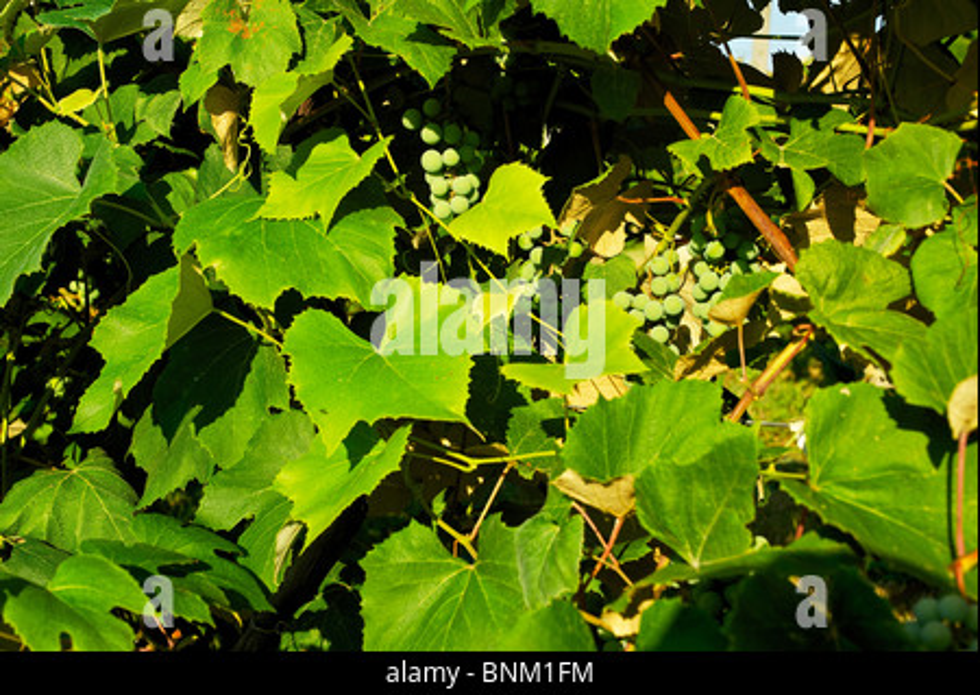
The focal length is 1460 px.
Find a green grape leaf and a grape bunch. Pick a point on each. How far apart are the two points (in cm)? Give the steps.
Green grape leaf: at (292, 247), depth ≈ 103.2 cm
Grape bunch: at (447, 160), depth ≈ 110.4 cm
Gap across the image ≈ 12.9 cm
Depth gap = 110.4 − 103.2 = 7.2 cm
Straight-line distance = √(gap across the image² + depth gap²) = √(12.9² + 7.2²) = 14.8 cm
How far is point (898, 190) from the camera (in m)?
0.948
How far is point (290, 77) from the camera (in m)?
1.043
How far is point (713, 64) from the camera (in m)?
1.126
